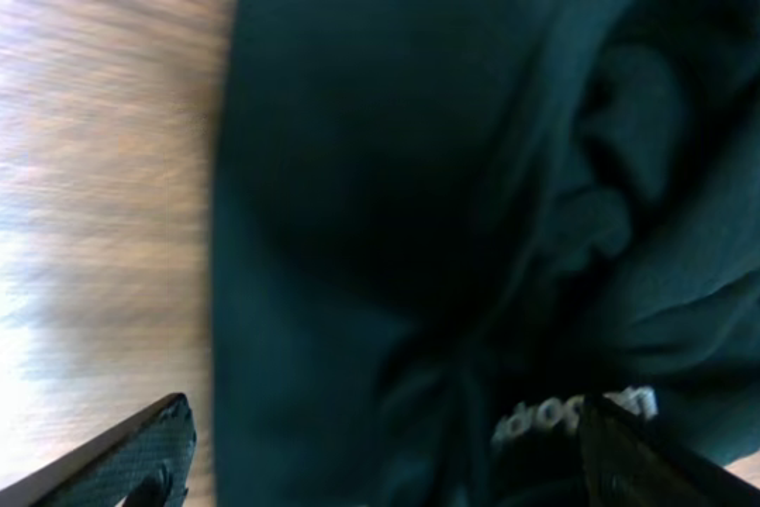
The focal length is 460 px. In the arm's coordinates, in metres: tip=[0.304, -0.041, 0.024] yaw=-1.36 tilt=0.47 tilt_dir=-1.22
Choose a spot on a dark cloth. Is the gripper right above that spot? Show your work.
Dark cloth: pixel (503, 211)
Where the gripper would land: (328, 333)
Gap right in the image ≈ 0.052 m
Gap up in the image ≈ 0.030 m
Image right, in the arm's axes = (cos(yaw), sin(yaw)) = (cos(-1.36), sin(-1.36)) = (0.209, -0.978)
Image up, in the arm's axes = (-sin(yaw), cos(yaw)) = (0.978, 0.209)
Move = gap right × image right + gap up × image up = 0.052 × (0.209, -0.978) + 0.030 × (0.978, 0.209) = (0.040, -0.045) m
New position = tip + move = (0.304, -0.041) + (0.040, -0.045) = (0.344, -0.086) m
Length of the move = √(0.040² + (-0.045)²) = 0.060 m
Lined up (within 0.02 m)? 0.060 ≥ 0.02, so no
